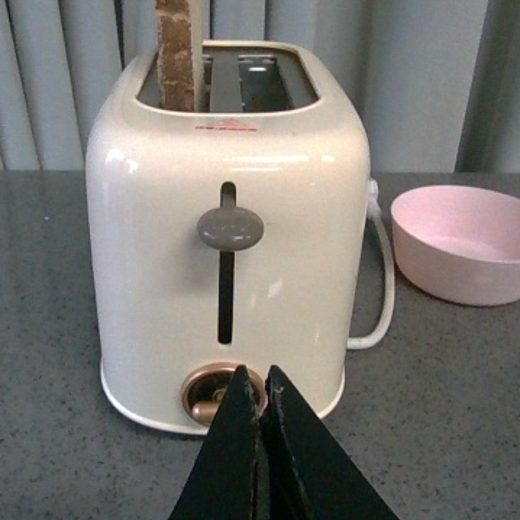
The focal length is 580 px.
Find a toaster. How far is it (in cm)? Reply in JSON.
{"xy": [228, 207], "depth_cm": 21.5}
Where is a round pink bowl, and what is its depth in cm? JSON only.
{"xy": [475, 245], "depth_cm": 46.1}
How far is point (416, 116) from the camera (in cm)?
57.7
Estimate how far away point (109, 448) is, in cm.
29.5
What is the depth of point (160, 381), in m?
0.268
